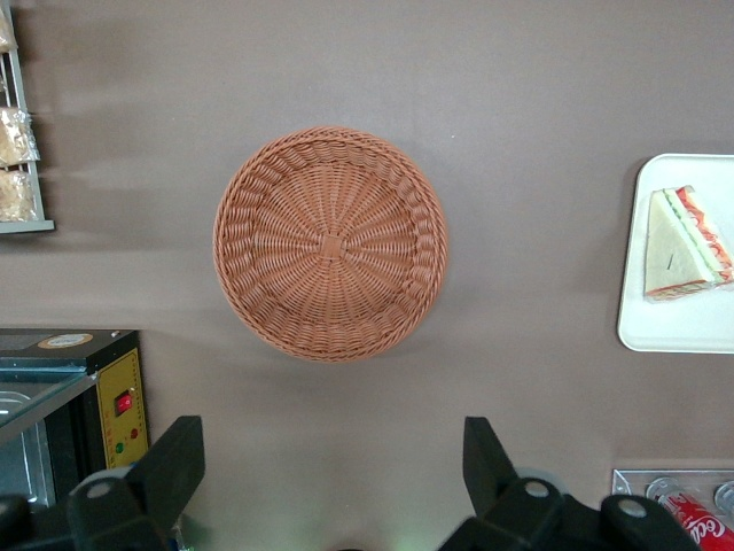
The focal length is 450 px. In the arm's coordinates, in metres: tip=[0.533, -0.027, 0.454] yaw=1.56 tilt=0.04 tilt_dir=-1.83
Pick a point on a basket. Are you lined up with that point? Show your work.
Basket: at (329, 226)
Going straight down, the gripper lands at: (372, 269)
Gap right in the image ≈ -0.056 m
Gap up in the image ≈ 0.058 m
Image right, in the arm's axes = (cos(yaw), sin(yaw)) = (cos(1.56), sin(1.56)) = (0.011, 1.000)
Image up, in the arm's axes = (-sin(yaw), cos(yaw)) = (-1.000, 0.011)
Move = gap right · image right + gap up · image up = -0.056 · (0.011, 1.000) + 0.058 · (-1.000, 0.011) = (-0.059, -0.055) m
Target = tip + move = (0.533, -0.027) + (-0.059, -0.055) = (0.474, -0.082) m
Distance to move = √((-0.059)² + (-0.055)²) = 0.081 m
Lined up (within 0.02 m)? 0.081 ≥ 0.02, so no
